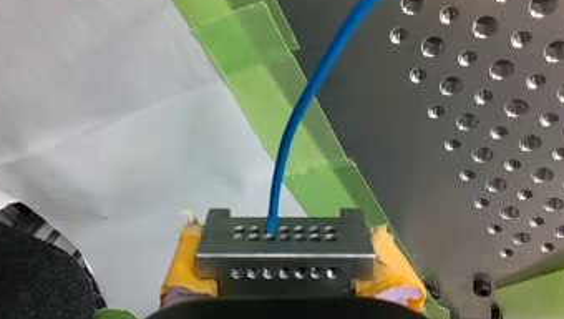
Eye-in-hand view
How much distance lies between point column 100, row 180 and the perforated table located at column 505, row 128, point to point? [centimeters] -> 25.1
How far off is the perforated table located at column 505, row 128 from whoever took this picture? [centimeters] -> 22.0
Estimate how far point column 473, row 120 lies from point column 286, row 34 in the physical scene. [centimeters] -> 9.0
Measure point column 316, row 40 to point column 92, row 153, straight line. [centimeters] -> 17.9
